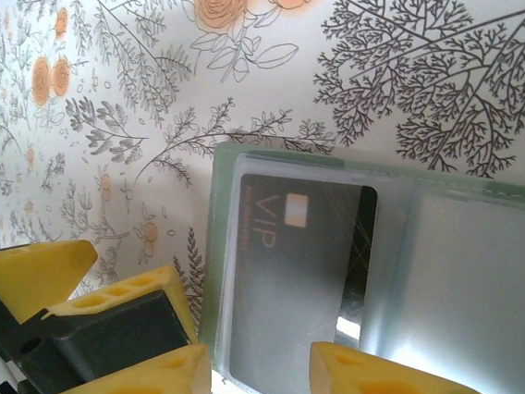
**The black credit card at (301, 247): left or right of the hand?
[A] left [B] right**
[B] right

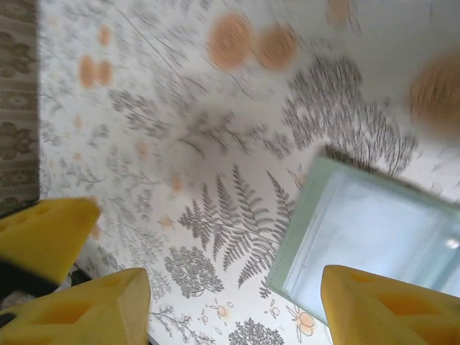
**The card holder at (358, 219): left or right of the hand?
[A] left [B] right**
[B] right

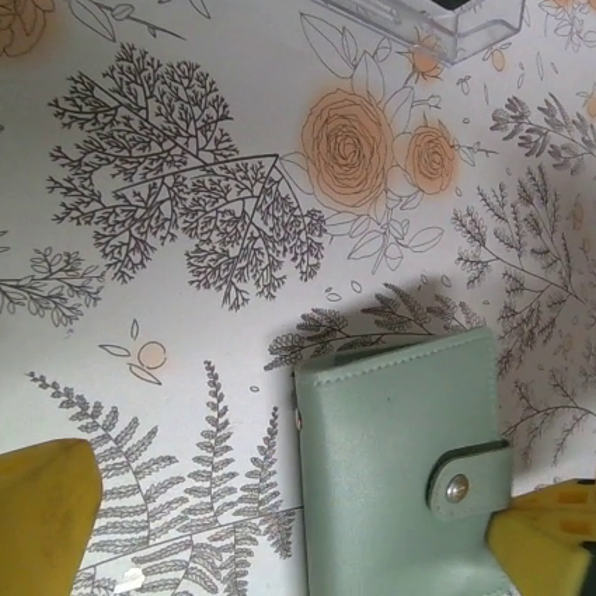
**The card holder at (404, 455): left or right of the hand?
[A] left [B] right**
[B] right

